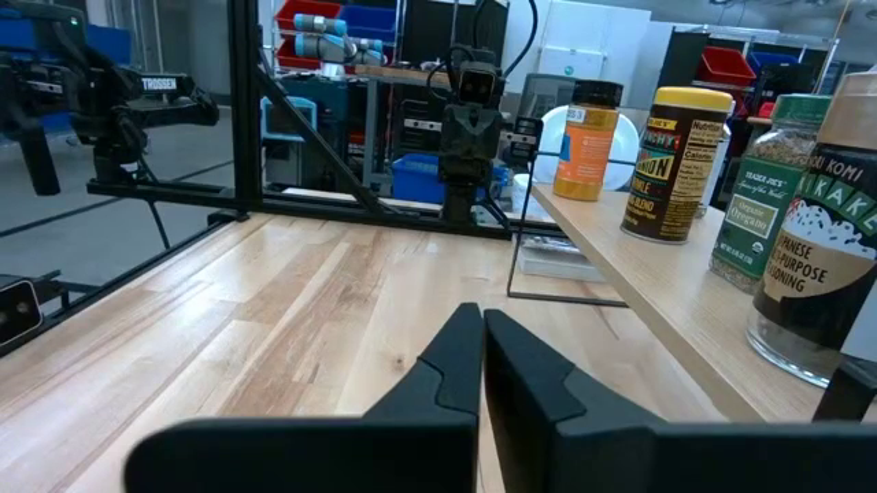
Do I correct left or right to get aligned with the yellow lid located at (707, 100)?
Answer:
right
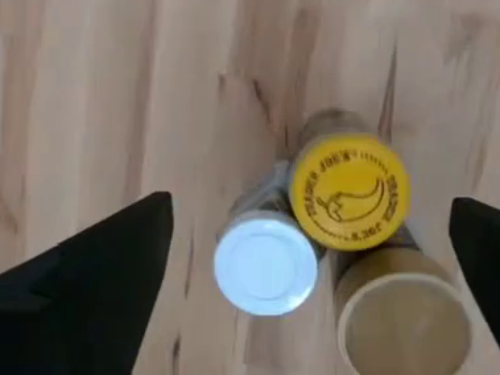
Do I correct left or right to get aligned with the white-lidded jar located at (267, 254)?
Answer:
left
